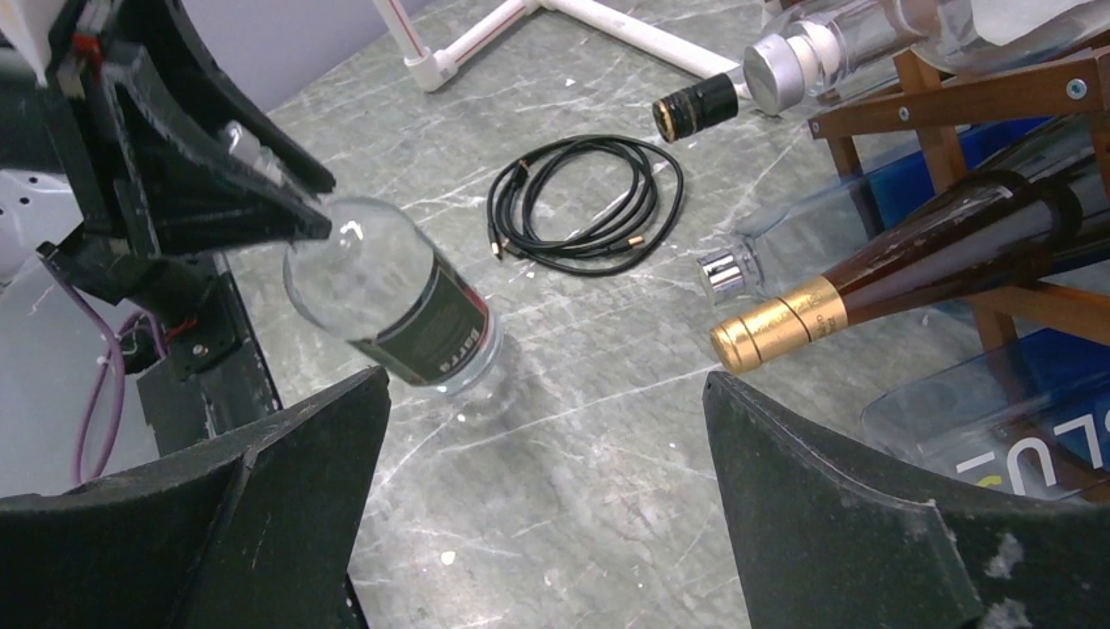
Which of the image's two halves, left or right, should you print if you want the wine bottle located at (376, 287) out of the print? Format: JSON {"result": "right"}
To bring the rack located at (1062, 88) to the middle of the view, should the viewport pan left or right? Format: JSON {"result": "right"}
